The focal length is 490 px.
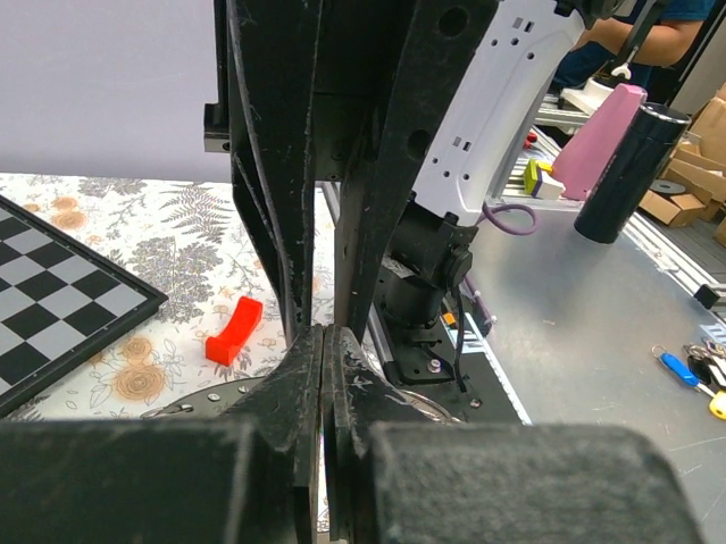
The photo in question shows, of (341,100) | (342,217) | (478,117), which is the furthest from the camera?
(478,117)

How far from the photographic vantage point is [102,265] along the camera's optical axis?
1.675 feet

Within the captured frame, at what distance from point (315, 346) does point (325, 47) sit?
0.083 meters

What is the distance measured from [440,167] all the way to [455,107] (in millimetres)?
54

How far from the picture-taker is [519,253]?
73.6 cm

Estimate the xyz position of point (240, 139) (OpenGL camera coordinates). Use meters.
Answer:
(-0.041, 0.044, -0.160)

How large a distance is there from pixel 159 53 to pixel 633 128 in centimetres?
67.3

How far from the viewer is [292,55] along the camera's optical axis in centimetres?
11.7

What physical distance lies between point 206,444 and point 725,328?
2.728ft

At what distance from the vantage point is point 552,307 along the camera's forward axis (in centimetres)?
64.8

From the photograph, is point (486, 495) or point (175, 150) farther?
point (175, 150)

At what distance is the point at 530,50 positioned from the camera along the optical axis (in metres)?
0.406

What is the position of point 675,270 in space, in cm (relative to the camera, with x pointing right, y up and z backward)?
(49.0, 0.2, -79.0)

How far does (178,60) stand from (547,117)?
917 mm

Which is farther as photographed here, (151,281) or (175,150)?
(175,150)

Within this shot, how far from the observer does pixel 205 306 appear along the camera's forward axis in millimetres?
524

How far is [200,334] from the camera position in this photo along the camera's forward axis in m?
0.491

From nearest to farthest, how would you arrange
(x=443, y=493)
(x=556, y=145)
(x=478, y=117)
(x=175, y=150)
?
1. (x=443, y=493)
2. (x=478, y=117)
3. (x=175, y=150)
4. (x=556, y=145)

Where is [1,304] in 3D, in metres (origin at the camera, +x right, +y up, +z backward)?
(-0.343, -0.031, -0.440)

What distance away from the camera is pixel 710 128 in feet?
11.272

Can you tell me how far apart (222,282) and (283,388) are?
0.490m

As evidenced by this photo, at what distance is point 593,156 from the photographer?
0.885 meters

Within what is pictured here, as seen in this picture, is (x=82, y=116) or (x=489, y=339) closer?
(x=489, y=339)
